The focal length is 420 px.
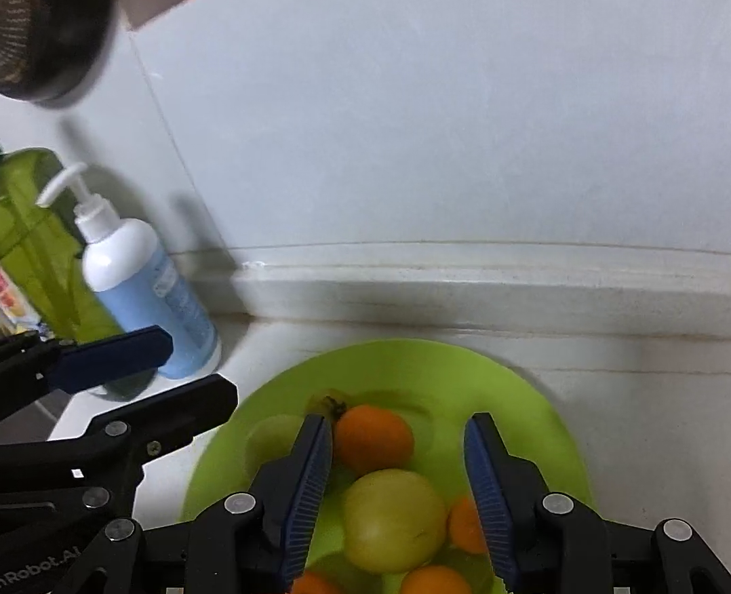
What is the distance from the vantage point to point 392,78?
0.632 feet

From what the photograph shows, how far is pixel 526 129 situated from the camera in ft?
0.618

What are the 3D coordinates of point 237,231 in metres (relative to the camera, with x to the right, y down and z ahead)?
(-0.097, -0.050, 0.305)

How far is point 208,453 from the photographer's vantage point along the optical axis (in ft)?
0.771

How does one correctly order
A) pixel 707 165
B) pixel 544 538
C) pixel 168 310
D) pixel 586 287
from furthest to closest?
pixel 168 310
pixel 586 287
pixel 707 165
pixel 544 538

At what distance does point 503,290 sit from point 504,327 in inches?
1.32

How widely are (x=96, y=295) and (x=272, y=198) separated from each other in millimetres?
141

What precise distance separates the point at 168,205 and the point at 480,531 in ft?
1.023

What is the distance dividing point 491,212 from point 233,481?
0.720ft

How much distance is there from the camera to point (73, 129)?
273 millimetres

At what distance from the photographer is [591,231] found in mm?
216

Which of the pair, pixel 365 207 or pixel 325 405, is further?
pixel 365 207

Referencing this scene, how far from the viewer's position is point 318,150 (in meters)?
0.237

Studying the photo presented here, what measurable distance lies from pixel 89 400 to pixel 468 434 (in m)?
0.376

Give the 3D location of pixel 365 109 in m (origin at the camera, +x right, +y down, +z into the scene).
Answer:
(-0.001, -0.101, 0.209)

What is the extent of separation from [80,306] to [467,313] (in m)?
0.283

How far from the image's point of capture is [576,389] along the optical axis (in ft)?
0.739

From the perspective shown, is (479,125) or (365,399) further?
(365,399)

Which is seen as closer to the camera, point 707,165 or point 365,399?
point 707,165

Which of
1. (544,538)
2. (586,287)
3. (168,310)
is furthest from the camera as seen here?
(168,310)

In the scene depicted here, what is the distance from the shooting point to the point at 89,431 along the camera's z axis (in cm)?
9.6

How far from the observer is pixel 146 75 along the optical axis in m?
0.224

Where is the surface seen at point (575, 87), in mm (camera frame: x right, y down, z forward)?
(98, -102, 164)
